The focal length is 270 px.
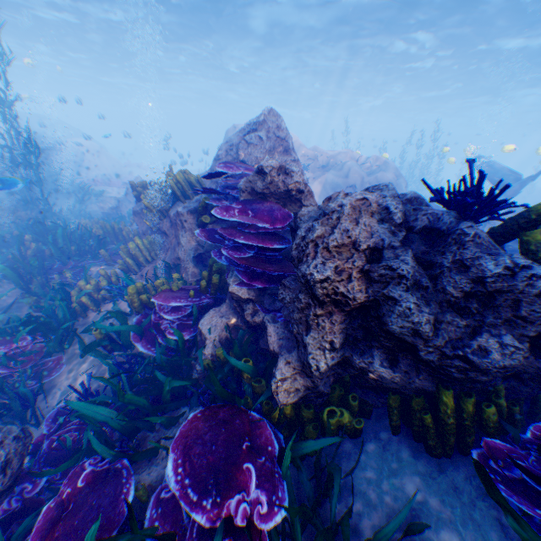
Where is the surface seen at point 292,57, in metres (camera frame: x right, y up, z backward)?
(2.06, 20.44, -25.91)

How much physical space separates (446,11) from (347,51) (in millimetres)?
8788

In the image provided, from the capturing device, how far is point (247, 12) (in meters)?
18.5

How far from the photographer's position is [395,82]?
31.1 metres

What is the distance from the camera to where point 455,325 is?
7.07 feet

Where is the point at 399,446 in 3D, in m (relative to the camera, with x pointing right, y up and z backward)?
(1.29, -1.76, -2.70)

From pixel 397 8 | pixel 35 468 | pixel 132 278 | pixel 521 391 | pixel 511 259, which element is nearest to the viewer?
pixel 511 259

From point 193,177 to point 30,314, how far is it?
436 centimetres

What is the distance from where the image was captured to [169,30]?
2217cm

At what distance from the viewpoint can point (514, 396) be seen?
247cm

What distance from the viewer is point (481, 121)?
4950cm

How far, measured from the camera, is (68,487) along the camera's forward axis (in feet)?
7.74

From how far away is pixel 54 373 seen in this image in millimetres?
4652

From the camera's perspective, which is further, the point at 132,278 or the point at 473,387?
the point at 132,278

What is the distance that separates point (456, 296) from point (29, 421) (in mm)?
5678

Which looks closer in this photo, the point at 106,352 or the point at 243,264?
the point at 243,264

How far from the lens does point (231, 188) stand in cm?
472

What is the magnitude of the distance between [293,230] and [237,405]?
6.76 feet

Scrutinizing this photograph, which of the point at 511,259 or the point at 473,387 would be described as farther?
the point at 473,387

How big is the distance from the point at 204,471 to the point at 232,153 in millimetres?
6678

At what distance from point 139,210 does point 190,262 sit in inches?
134

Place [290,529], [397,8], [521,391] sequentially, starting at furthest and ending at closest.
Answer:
[397,8], [521,391], [290,529]

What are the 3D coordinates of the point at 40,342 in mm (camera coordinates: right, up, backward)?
(-4015, -1260, -4715)
